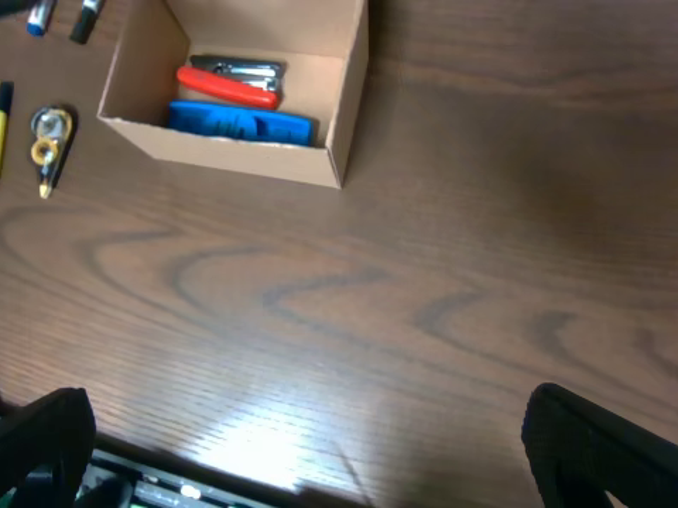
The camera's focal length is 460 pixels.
**Question:** What's the camera depth reading for pixel x=195, y=469? In inches, please. No need to be exact.
**Answer:** 16 in

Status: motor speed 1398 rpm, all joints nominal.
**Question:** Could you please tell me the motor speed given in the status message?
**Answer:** The motor speed is 1398 rpm.

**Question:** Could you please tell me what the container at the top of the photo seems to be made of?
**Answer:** It seems to be made of cardboard.

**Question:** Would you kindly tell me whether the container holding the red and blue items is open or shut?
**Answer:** It is open at the top.

**Question:** Depth estimate for the box at x=336, y=134, please. In inches, please. No need to be exact.
**Answer:** 14 in

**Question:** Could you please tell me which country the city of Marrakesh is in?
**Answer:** Marrakesh is in Morocco.

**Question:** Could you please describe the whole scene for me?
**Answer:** A cardboard box holding a few items, including red and blue ones, sits on a dark wood-grain surface. Some pen-like items and a small object with black and gold-coloured parts lie to its left. Black gripper parts show at the lower corners, and a bright patch of light reflects off the surface.

